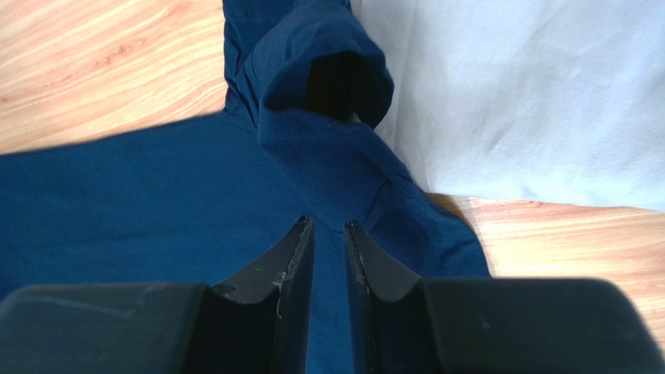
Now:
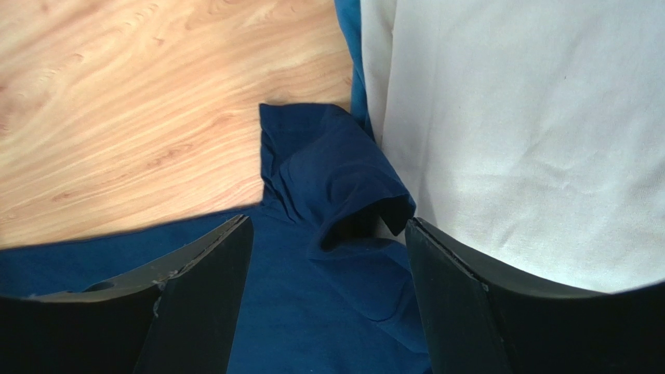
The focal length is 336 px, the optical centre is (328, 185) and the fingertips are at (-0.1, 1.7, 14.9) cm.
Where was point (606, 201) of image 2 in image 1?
[622, 95]
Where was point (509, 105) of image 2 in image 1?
out of view
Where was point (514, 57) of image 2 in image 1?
out of view
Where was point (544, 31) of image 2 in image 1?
out of view
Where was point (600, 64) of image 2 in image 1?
out of view
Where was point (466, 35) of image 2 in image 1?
out of view
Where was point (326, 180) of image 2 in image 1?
[286, 43]
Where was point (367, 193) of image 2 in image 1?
[327, 39]
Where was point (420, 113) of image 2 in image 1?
out of view
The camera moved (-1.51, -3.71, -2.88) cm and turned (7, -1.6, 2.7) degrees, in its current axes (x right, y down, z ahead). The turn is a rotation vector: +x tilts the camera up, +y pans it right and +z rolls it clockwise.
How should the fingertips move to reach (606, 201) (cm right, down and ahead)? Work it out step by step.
Same point in image 1: (622, 95)
Lens distortion: small
Corrected for the turn = (622, 95) rotated by (-7, 1.6, -2.7) degrees = (627, 122)
Shift in y = 122 - 201 = -79 px
Pixels from centre = 122 - 185 = -63 px
Depth = (focal length * move down - pixels from centre * move ahead) / shift = (336 * (-3.71) - (-63) * (-2.88)) / (-79) = (-1246.56 - 181.44) / (-79) = -1428 / (-79) = 18.1 cm
Right of the camera ~ 15.2 cm
Down from the camera ~ 0.8 cm
From the fingertips = (right, down, depth) - fingertips = (15.2, 0.8, 18.1) - (-0.1, 1.7, 14.9) = (15.3, -0.9, 3.2) cm
Would the fingertips close on that exact spot? no
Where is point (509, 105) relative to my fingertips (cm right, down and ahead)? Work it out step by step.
Same point in image 1: out of view, so can't triangulate
Depth ~ 18.6 cm
Right of the camera ~ 10.2 cm
Down from the camera ~ -4.5 cm
From the fingertips = (right, down, depth) - fingertips = (10.2, -4.5, 18.6) - (-0.1, 1.7, 14.9) = (10.3, -6.2, 3.7) cm
Would the fingertips close on that exact spot? no
